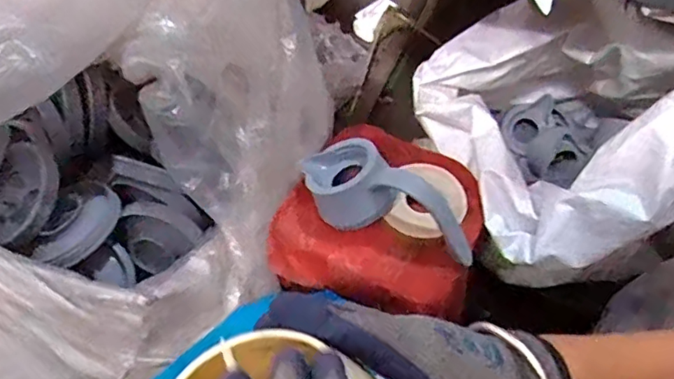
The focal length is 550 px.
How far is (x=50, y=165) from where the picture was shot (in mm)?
717

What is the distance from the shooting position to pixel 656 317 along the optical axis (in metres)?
0.762

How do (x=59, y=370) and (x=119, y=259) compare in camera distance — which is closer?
(x=59, y=370)

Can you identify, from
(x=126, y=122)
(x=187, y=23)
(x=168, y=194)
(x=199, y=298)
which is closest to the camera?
(x=187, y=23)

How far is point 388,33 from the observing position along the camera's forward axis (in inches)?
50.32

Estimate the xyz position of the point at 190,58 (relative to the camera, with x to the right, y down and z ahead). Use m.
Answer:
(-0.155, -0.138, 0.577)

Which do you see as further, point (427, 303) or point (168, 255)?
point (168, 255)

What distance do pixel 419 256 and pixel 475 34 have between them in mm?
310

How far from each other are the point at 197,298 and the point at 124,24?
0.314 metres

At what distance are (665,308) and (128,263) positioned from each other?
0.743 metres

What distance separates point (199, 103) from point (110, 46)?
0.350ft

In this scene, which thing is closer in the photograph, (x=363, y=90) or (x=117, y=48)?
(x=117, y=48)

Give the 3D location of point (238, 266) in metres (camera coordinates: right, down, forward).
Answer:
(-0.121, 0.095, 0.671)

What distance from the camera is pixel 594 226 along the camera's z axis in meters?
0.596

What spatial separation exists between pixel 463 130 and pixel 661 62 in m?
0.233

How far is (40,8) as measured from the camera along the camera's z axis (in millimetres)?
543

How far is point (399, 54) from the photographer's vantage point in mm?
1219

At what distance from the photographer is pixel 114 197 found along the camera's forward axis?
75.5 centimetres

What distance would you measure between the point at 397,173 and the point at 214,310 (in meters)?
0.286

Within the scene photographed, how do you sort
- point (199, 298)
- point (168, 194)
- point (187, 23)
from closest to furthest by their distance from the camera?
point (187, 23), point (199, 298), point (168, 194)

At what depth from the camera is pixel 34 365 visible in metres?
0.571

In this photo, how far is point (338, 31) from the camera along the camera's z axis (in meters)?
1.290

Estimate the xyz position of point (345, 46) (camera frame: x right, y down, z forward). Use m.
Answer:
(0.021, -0.337, 1.289)
